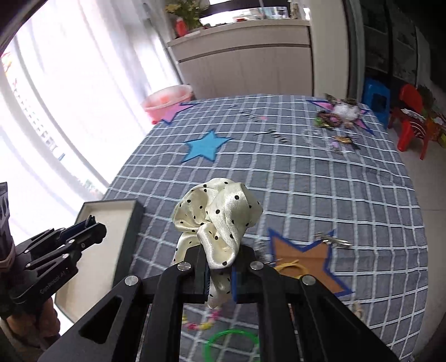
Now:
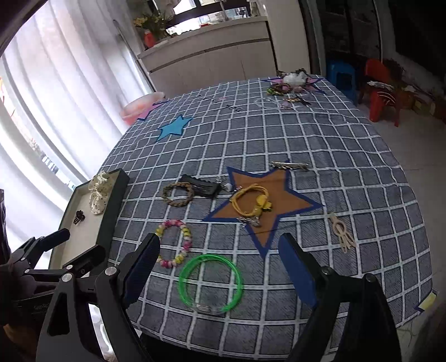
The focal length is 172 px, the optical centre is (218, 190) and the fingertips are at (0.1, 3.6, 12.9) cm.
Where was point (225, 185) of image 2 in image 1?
[265, 255]
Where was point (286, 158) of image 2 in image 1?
[331, 228]
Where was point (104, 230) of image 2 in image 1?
[120, 271]
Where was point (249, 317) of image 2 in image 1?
out of view
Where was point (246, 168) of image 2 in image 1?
[289, 234]
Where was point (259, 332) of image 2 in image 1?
out of view
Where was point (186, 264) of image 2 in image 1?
[212, 332]
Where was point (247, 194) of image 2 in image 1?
[285, 270]
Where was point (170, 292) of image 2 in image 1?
[194, 350]
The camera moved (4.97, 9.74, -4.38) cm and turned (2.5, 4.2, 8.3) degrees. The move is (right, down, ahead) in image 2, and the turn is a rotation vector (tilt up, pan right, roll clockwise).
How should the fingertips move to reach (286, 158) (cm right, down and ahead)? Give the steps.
In image 1: (331, 228)
Lens distortion: too large to triangulate
Depth by eye ≈ 26.8 cm
Right of the camera ≈ 11.4 cm
Down from the camera ≈ -5.3 cm
From the fingertips = (right, down, depth) − fingertips = (11.4, -5.3, 26.8) − (0.1, 3.6, 12.9) = (11.3, -8.9, 13.9) cm
Between the fingers? no
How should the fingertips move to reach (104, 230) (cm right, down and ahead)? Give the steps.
In image 1: (120, 271)
Lens distortion: too large to triangulate
Depth by eye ≈ 25.4 cm
Right of the camera ≈ -20.6 cm
Down from the camera ≈ 7.3 cm
From the fingertips = (right, down, depth) − fingertips = (-20.6, 7.3, 25.4) − (0.1, 3.6, 12.9) = (-20.7, 3.7, 12.5) cm
Between the fingers? no
